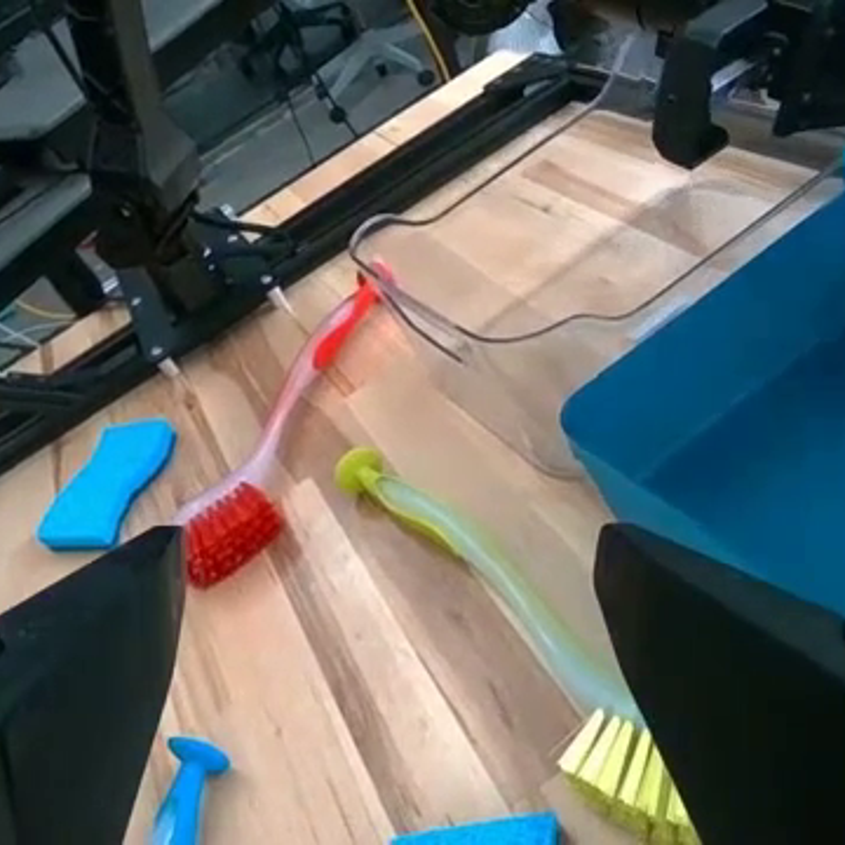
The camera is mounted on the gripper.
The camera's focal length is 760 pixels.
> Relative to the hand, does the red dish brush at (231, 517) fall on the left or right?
left
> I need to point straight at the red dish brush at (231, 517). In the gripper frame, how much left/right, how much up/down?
Left by 7.0cm, down by 15.1cm
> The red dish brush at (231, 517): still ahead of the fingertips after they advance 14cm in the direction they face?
Yes
